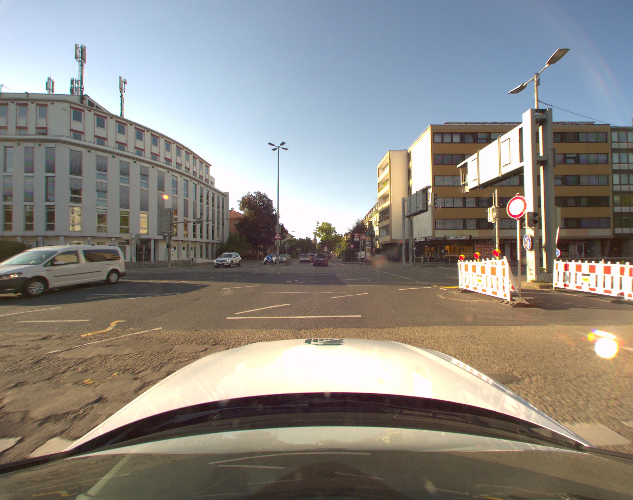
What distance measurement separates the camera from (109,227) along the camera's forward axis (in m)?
32.9

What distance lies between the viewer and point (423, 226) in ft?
109

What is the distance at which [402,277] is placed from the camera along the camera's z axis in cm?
1315

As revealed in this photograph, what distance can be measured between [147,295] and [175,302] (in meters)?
1.96

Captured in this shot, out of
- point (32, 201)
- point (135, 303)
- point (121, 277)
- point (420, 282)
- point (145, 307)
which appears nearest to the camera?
point (145, 307)

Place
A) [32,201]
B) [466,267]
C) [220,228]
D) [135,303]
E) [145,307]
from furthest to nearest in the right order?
1. [220,228]
2. [32,201]
3. [466,267]
4. [135,303]
5. [145,307]

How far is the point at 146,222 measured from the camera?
36681 millimetres

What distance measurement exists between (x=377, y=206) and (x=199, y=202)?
37.4 metres

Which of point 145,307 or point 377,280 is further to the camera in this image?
point 377,280

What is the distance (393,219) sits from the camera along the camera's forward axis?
38.2 m

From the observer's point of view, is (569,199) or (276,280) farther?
(569,199)

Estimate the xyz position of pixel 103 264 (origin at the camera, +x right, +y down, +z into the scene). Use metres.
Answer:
(-9.78, 0.70, 10.66)

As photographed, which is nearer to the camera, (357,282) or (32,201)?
(357,282)

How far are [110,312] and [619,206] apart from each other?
170 feet

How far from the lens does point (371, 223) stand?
57936 millimetres

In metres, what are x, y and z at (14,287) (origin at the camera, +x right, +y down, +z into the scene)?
(-10.18, 1.28, 7.87)

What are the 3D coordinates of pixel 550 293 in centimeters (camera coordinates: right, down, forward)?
(752, 147, 777)

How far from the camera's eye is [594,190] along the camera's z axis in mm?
31151

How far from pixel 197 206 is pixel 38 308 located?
44703mm

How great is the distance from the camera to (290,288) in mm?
9279

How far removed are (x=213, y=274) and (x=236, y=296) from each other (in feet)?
32.3

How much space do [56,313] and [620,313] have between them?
13306 millimetres

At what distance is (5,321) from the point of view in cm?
512
